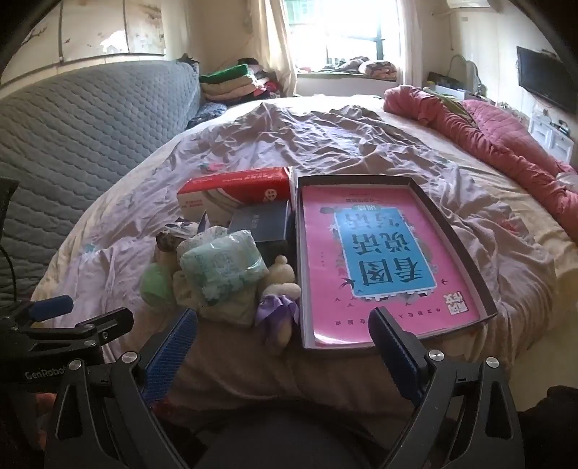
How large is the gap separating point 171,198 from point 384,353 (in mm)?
498

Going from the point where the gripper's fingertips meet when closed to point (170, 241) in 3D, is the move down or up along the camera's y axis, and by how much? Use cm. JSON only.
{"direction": "up", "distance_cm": 4.2}

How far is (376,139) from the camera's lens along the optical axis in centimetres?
58.3

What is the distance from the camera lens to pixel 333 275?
0.256m

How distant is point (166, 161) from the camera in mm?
598

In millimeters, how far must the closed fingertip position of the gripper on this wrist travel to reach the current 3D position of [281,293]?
73

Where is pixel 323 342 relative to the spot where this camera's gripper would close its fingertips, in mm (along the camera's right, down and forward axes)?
(35, 53, 64)

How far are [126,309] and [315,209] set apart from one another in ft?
0.962

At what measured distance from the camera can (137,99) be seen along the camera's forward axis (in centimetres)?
71.5

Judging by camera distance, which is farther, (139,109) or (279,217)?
(139,109)

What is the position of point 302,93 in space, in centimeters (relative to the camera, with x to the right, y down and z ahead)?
(22.3, -197.4, 237.0)

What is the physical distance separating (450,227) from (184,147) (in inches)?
29.87

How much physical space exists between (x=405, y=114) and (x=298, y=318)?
3.941 feet

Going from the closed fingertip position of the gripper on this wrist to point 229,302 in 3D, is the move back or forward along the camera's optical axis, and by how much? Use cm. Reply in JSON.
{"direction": "forward", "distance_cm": 8.1}

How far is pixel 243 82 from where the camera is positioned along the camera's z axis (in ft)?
4.834

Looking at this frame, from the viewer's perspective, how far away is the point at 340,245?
0.289 m

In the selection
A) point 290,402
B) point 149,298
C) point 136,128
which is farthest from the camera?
point 136,128

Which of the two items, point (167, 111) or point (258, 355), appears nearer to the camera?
point (258, 355)

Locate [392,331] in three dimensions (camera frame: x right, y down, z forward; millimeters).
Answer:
(46, 36, 83)

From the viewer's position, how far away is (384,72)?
2.050m

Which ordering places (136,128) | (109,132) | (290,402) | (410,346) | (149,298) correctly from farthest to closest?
1. (136,128)
2. (109,132)
3. (149,298)
4. (290,402)
5. (410,346)

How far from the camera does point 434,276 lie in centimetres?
23.4

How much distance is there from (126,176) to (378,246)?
0.819 metres

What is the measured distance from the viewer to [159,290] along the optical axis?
0.219m

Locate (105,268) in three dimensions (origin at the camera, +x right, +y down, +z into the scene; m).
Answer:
(-0.317, 0.038, 0.301)

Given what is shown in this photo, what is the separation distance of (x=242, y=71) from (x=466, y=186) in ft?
6.114

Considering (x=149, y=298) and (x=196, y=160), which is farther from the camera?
(x=196, y=160)
